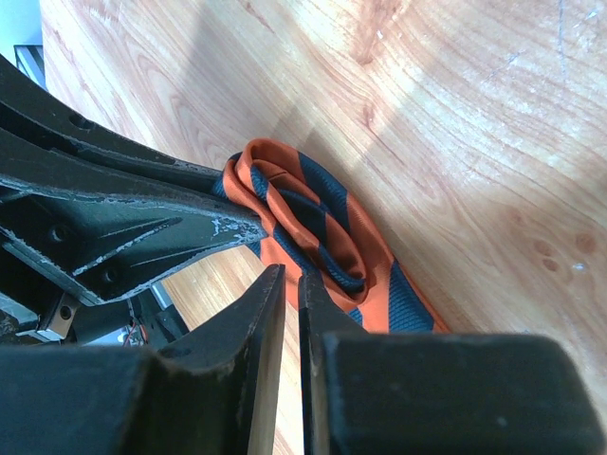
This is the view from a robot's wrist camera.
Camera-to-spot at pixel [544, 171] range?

109 millimeters

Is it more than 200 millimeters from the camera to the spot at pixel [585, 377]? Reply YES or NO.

NO

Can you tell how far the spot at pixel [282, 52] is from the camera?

167 millimeters

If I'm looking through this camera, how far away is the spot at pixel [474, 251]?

132 millimeters

